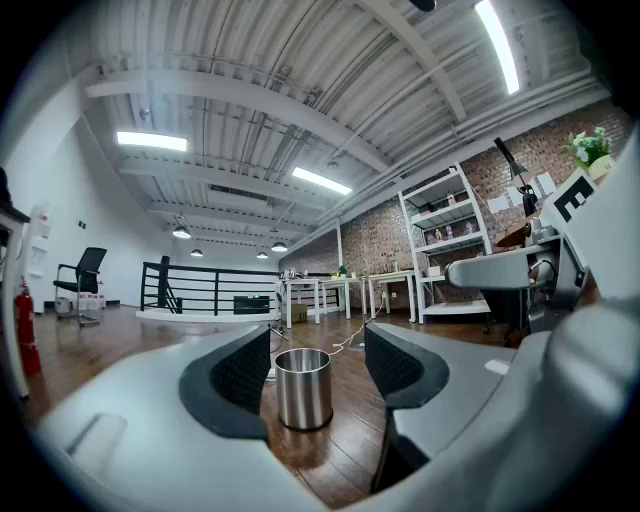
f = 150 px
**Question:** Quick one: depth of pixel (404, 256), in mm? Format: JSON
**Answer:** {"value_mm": 2575}

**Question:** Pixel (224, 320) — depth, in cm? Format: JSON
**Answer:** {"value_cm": 228.7}

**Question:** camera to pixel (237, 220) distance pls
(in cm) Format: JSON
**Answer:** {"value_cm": 419.9}

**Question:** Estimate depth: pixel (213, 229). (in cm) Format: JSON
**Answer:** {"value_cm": 509.5}

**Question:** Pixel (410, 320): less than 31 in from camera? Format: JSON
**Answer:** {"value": false}

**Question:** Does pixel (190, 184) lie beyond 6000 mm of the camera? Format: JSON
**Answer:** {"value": false}

